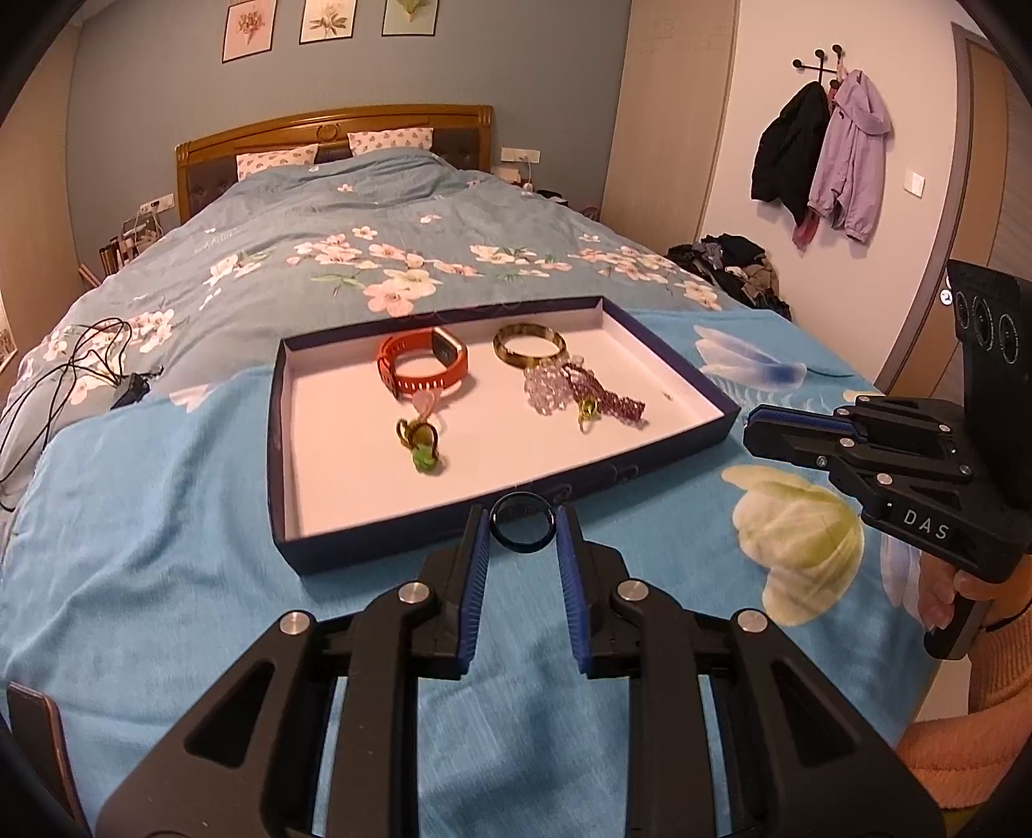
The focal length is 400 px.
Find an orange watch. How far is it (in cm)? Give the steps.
Location: (449, 350)
Edge pixels: (378, 369), (468, 352)
Size in pixels = √((468 - 378)² + (369 - 352)²) = 92 px
Real size ≈ 6.6 cm
Depth = focal length × real size / size in pixels = 400 × 6.6 / 92 = 28.7 cm
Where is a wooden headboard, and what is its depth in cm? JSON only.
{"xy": [291, 132], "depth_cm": 139.1}
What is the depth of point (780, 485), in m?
0.243
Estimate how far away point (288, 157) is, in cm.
137.9
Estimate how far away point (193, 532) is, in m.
0.160
